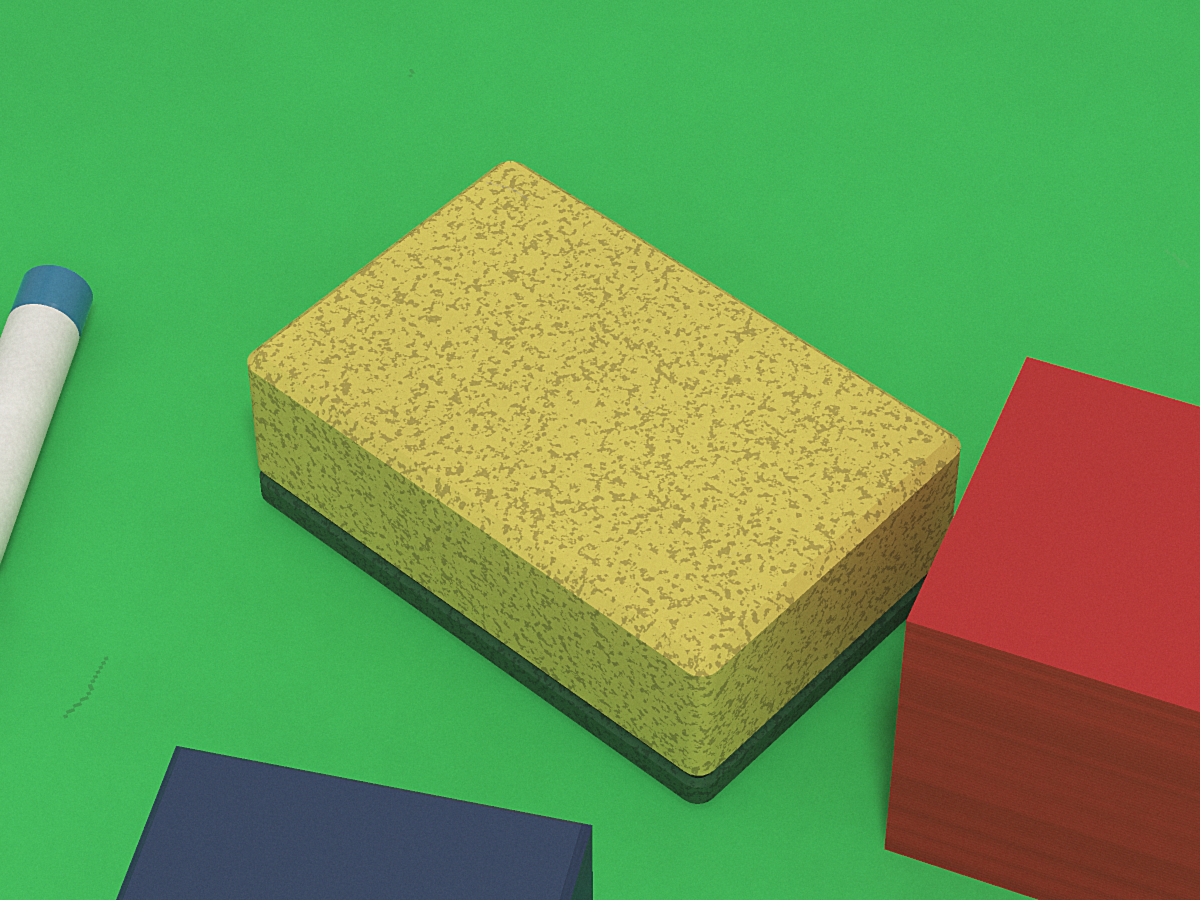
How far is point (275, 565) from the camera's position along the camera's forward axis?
1.886ft

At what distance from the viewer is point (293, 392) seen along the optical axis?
0.556 m

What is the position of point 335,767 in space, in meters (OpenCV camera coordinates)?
(-0.040, 0.048, 0.549)

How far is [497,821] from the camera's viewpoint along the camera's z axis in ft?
1.551

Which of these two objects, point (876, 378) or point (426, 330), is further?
point (876, 378)

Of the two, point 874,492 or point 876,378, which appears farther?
point 876,378

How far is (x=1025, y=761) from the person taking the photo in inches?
20.09

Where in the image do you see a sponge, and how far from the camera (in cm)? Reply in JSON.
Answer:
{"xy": [604, 474], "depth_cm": 54.3}

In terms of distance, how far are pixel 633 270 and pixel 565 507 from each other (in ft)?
0.164

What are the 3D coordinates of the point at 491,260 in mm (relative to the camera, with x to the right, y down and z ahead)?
(-17, -30, 572)

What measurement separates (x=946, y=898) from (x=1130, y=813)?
36 millimetres

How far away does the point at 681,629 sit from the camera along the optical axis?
52.3 cm

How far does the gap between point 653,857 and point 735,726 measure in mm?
23

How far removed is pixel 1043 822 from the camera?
51.9cm

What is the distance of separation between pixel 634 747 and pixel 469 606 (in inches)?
1.33

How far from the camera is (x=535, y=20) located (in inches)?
25.98

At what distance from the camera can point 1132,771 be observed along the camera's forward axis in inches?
19.79

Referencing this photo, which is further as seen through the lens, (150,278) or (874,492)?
(150,278)
